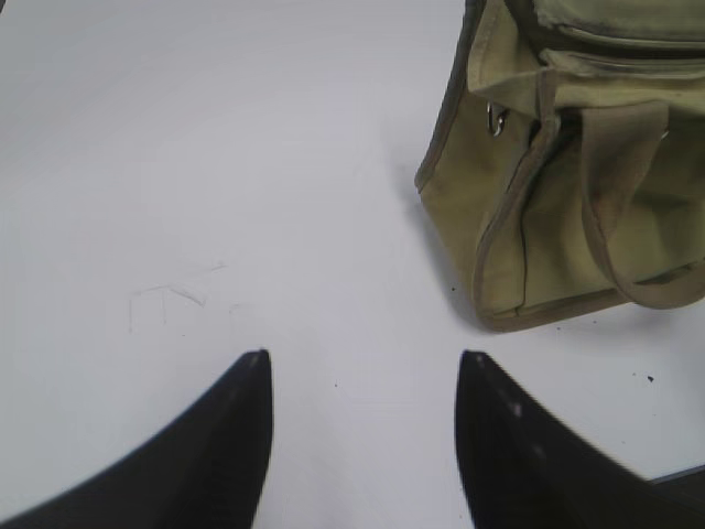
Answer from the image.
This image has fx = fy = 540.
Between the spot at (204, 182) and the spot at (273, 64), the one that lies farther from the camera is the spot at (273, 64).
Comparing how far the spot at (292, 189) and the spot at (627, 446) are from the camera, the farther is the spot at (292, 189).
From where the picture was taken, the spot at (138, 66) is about 650 mm away.
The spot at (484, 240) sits 349 mm from the camera.
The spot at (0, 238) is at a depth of 470 mm.
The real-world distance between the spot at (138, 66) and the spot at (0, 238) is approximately 278 mm.
